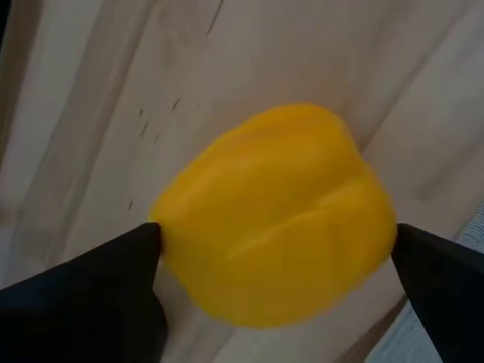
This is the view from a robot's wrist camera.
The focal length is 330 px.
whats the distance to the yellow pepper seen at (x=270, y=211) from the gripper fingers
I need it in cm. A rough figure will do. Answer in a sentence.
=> The gap from the gripper tips to the yellow pepper seen at (x=270, y=211) is around 2 cm.
